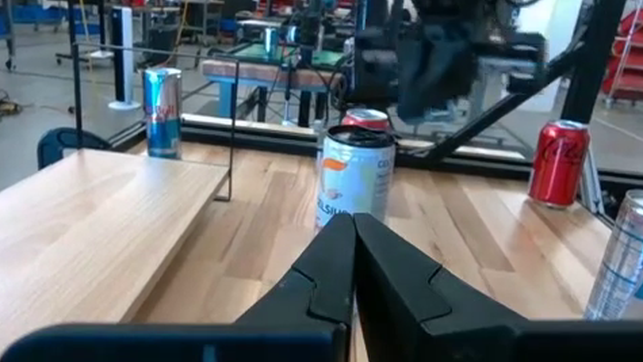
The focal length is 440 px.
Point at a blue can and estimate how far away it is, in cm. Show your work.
Pixel: (163, 79)
Endpoints: (145, 113), (180, 113)
Size in the image = 180 - 145 = 35 px
True size ~ 5.2 cm
Depth = focal length * true size / size in the image = 440 * 5.2 / 35 = 65.4 cm
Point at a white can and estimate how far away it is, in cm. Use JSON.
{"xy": [358, 156], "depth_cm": 42.5}
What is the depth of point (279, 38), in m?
2.120
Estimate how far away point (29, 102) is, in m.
4.089
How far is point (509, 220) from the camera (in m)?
0.609
